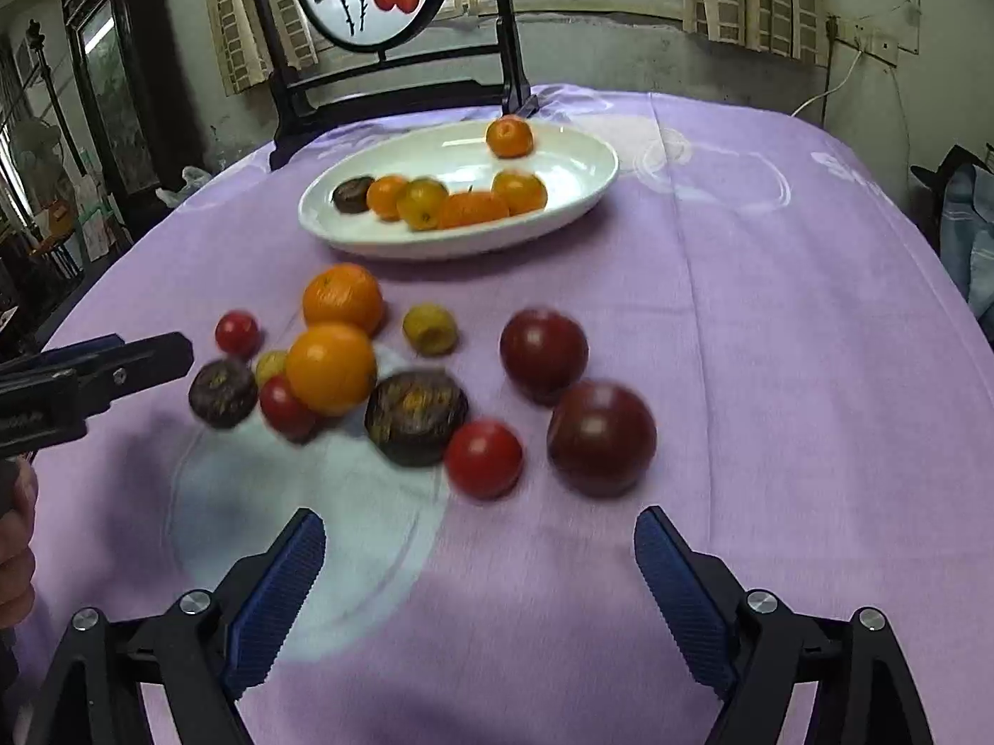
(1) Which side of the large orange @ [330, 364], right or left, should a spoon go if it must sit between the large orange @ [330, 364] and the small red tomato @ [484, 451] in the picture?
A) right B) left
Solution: A) right
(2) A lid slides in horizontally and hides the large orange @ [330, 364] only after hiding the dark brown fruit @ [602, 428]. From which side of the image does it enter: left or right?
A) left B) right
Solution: B) right
